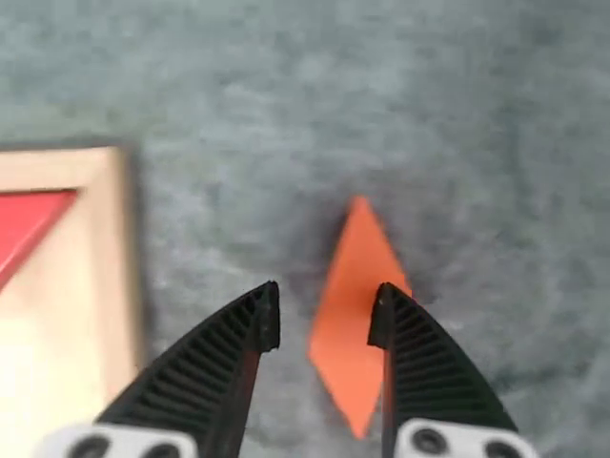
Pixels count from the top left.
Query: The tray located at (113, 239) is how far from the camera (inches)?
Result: The camera is 4.9 inches from the tray located at (113, 239).
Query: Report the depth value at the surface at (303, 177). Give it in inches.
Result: That's 5.1 inches.
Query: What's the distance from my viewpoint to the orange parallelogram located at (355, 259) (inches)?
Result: I'd estimate 4.8 inches.
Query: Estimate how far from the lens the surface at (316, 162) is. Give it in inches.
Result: About 5.0 inches.
